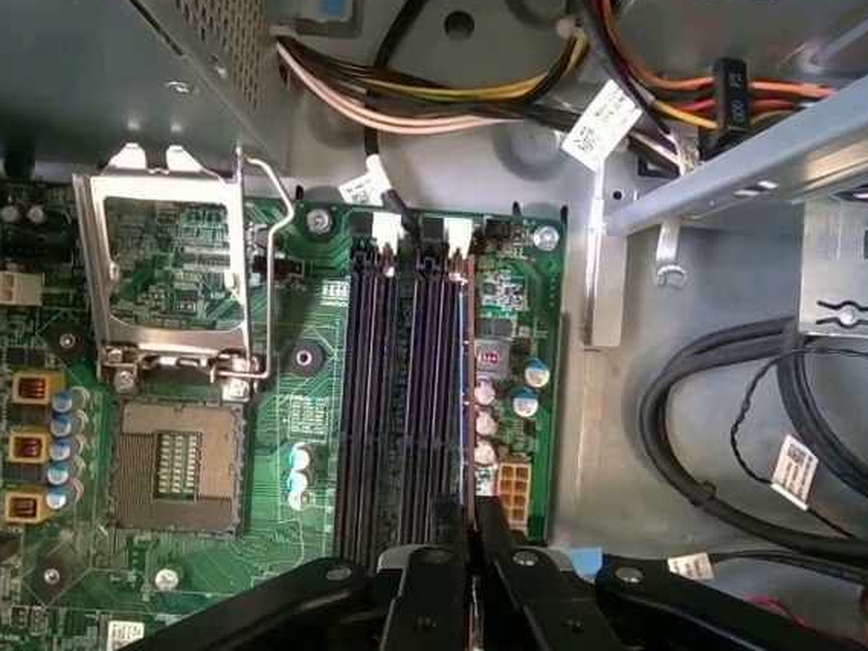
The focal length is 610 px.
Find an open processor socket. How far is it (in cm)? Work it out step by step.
Pixel: (174, 476)
Opposite edges: (112, 464), (241, 471)
Size in pixels = √((241 − 112)² + (471 − 464)²) = 129 px
Physical size ≈ 4.1 cm
Distance from the camera = focal length × physical size / size in pixels = 610 × 4.1 / 129 = 19.4 cm
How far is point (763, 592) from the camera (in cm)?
20.4
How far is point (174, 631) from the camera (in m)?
0.082
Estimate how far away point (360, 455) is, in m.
0.187
